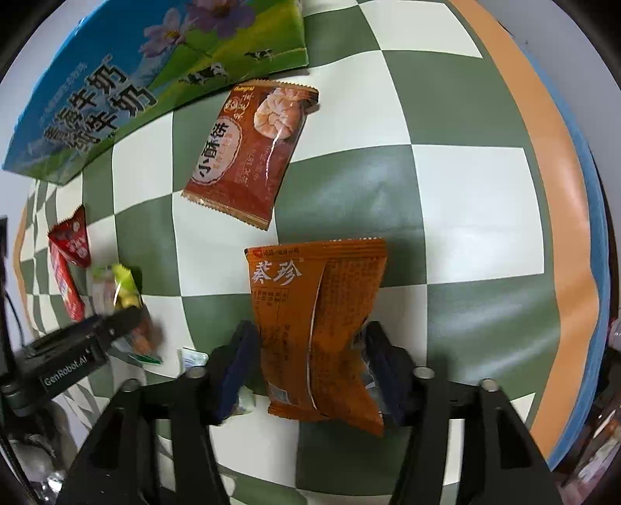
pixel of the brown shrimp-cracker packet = (x=252, y=152)
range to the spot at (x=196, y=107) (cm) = 12.9
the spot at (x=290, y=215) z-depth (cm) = 12.4
